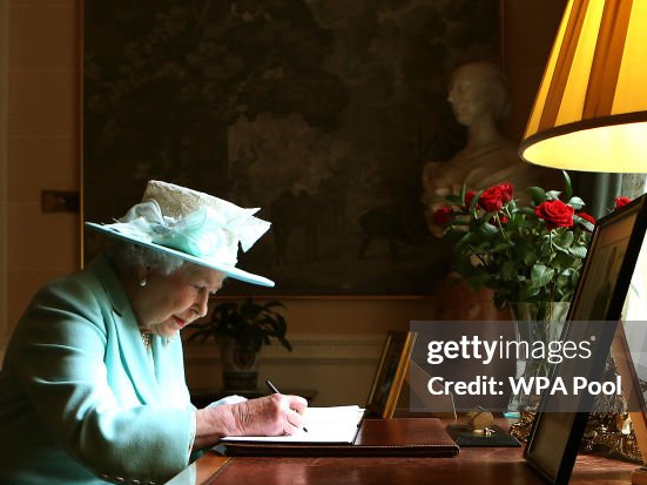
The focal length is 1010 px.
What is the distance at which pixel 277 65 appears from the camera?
4.56 m

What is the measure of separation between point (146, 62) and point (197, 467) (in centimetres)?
334

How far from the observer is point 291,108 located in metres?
4.56

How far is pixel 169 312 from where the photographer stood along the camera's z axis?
2.14 metres

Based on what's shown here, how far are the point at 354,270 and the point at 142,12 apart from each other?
5.04 ft

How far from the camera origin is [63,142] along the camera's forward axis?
465cm

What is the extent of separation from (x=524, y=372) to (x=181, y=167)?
2821 millimetres

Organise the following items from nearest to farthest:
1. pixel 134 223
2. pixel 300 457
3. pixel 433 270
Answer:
pixel 300 457 → pixel 134 223 → pixel 433 270

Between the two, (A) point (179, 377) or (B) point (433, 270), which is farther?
(B) point (433, 270)

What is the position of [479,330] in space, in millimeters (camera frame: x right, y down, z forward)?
(548, 309, 3555)

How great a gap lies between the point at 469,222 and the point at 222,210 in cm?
55

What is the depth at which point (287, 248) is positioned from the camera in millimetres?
4544

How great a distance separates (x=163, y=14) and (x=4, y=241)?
4.23ft

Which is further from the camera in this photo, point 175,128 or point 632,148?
point 175,128

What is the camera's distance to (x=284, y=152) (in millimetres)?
4551

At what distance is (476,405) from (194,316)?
66cm

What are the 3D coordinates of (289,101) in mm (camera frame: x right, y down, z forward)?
(-155, -640, 4557)

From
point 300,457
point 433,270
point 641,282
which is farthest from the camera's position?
point 433,270

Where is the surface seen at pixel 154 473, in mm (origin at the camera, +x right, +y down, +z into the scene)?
(-288, 394, 1708)

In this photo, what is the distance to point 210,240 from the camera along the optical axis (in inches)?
81.3

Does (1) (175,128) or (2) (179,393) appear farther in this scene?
(1) (175,128)

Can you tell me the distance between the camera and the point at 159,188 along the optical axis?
225 centimetres

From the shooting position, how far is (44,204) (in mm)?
4640
